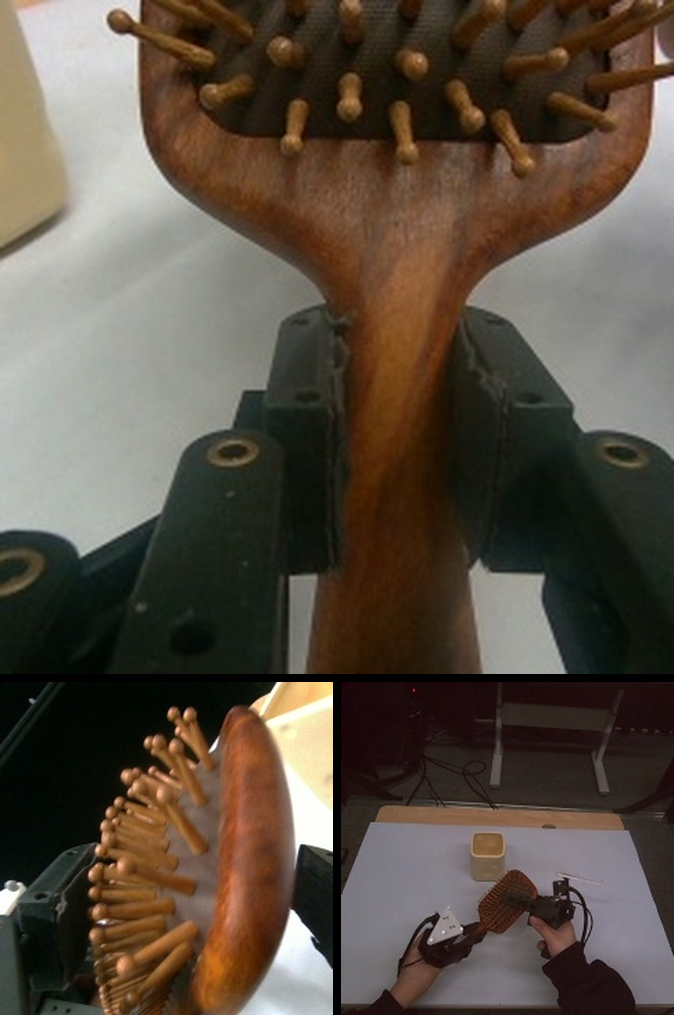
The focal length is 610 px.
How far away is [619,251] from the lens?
24.2 centimetres

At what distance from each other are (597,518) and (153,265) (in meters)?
0.198

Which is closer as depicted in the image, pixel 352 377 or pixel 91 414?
pixel 352 377

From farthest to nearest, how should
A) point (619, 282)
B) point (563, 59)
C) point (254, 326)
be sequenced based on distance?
point (619, 282)
point (254, 326)
point (563, 59)

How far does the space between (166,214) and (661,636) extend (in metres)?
0.234

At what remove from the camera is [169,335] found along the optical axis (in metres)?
0.205

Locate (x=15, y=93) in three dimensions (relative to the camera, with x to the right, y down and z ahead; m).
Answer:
(-0.106, -0.080, 0.199)

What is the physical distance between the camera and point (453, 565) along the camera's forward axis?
8.5 cm

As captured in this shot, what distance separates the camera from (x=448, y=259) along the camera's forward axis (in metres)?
0.084

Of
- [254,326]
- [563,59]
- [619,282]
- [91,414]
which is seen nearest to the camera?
[563,59]

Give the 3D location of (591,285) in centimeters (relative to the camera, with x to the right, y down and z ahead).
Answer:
(9.5, -1.9, 22.9)

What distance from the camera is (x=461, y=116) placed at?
0.261ft

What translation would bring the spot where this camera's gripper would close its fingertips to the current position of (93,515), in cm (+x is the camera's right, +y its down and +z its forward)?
(-7.4, 4.0, 4.9)

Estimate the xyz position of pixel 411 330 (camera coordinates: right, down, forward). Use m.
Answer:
(0.010, -0.001, 0.084)

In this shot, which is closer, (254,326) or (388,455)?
(388,455)

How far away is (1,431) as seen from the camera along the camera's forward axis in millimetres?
179

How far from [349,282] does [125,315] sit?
148mm

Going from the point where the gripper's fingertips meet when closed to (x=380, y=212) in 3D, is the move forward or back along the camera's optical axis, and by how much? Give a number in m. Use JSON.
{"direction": "back", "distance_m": 0.030}

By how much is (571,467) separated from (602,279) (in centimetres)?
18.5

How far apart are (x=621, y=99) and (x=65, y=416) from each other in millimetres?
166

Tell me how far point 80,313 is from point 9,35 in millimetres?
90

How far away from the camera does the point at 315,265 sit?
3.36 inches

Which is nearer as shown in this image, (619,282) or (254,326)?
(254,326)

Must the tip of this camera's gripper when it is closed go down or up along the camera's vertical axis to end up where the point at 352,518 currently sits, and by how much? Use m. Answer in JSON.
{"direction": "down", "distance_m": 0.017}

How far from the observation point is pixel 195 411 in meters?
0.186

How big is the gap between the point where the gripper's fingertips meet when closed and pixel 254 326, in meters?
0.103

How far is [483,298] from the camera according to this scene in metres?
0.222
